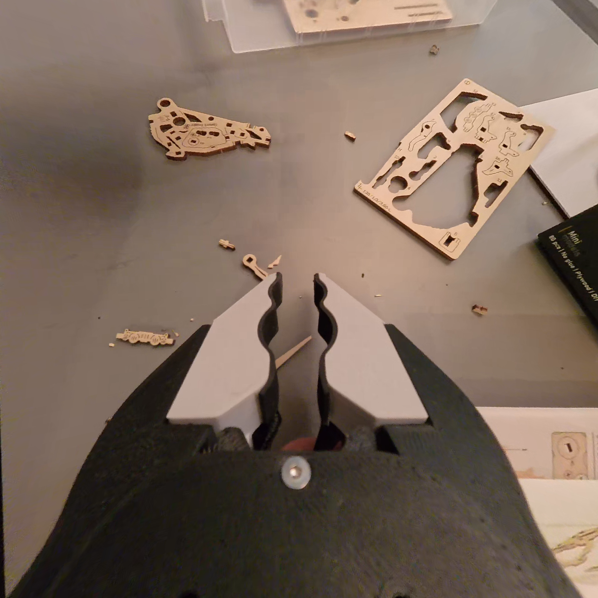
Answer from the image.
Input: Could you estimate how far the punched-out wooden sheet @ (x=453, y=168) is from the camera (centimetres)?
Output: 20.5 centimetres
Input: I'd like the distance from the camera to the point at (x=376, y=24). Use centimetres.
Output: 24.1 centimetres
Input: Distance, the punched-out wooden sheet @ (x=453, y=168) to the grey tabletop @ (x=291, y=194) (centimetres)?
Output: 13.6 centimetres
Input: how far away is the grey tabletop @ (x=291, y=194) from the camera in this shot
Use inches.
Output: 7.4 inches
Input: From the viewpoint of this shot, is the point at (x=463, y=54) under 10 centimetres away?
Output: no
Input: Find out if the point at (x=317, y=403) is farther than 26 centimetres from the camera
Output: no
